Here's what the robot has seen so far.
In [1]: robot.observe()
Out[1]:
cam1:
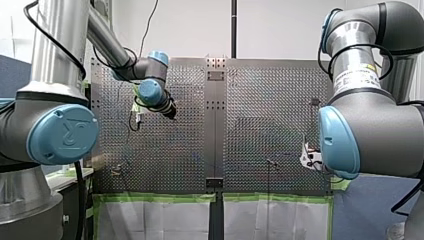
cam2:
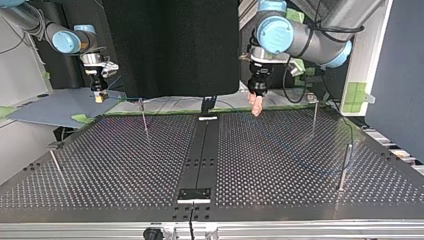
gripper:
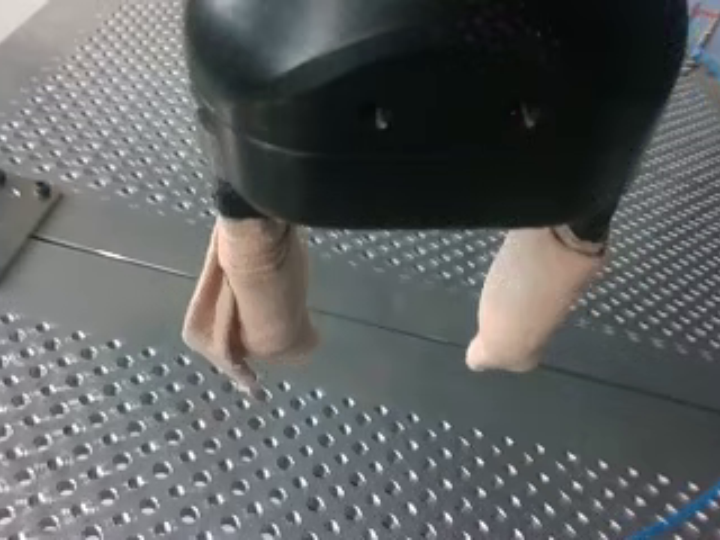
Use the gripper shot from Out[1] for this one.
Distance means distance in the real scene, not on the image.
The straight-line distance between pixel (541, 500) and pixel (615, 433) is 9 cm.
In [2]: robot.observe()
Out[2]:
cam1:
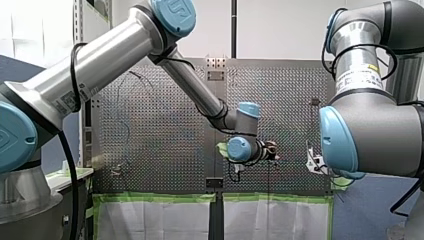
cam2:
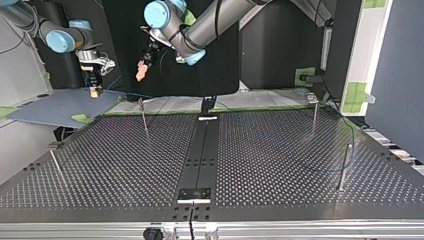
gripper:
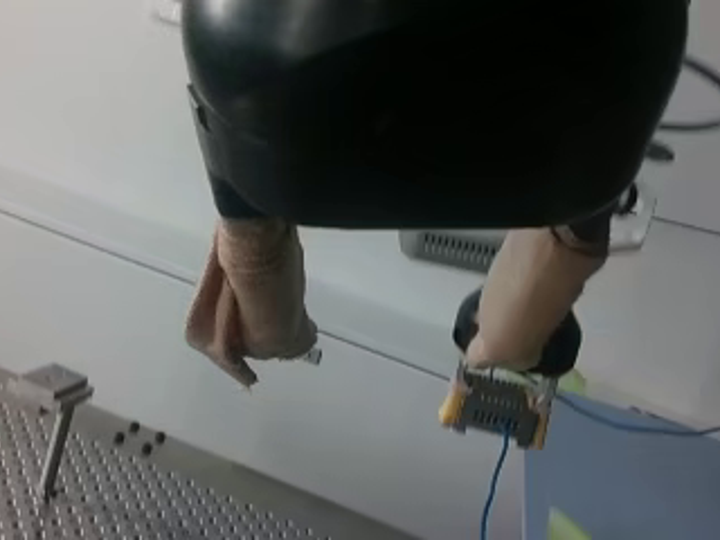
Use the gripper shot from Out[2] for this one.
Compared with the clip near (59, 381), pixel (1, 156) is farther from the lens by 81 cm.
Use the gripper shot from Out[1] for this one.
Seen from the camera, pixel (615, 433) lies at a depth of 44 cm.
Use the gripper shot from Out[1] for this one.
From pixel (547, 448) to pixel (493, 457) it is 4 cm.
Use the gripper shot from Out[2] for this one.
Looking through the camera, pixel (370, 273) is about 129 cm away.
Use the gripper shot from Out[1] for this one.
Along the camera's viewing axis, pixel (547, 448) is 42 cm out.
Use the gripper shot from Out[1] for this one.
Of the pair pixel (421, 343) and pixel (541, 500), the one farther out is pixel (421, 343).
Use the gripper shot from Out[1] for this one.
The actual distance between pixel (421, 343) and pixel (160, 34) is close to 43 cm.
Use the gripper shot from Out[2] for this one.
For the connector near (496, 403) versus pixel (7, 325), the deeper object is pixel (7, 325).
